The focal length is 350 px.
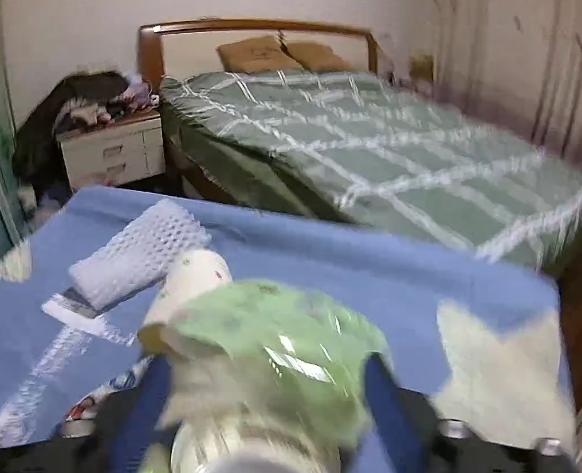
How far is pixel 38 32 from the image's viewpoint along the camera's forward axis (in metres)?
1.40

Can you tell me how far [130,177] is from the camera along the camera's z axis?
1.83m

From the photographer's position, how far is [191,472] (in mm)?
116

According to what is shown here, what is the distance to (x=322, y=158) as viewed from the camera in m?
1.08

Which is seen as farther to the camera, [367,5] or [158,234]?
[367,5]

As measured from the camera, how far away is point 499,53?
7.476 feet

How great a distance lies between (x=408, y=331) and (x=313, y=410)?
17.0 cm

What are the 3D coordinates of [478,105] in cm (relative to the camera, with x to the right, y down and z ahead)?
(163.1, -116.4, 260.1)

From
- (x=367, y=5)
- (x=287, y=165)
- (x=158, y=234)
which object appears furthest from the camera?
(x=367, y=5)

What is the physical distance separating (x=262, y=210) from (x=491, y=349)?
89.9cm

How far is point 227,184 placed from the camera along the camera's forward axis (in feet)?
4.25

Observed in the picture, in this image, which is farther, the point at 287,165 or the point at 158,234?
the point at 287,165

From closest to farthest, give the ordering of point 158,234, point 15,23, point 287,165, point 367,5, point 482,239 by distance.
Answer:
point 158,234 → point 482,239 → point 287,165 → point 15,23 → point 367,5

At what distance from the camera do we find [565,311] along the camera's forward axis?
1468 mm

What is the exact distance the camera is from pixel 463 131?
165.4cm

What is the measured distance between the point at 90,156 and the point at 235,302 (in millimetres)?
1842

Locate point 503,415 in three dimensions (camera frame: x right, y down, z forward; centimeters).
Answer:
(17.4, 13.7, 21.8)

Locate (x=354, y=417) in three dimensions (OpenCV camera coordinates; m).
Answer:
(0.032, 0.085, 0.149)

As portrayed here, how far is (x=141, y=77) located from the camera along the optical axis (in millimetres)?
1861

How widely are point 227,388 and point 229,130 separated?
1.27m

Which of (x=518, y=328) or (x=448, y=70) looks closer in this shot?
(x=518, y=328)

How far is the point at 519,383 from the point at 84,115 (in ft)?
6.38

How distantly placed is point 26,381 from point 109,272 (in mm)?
132
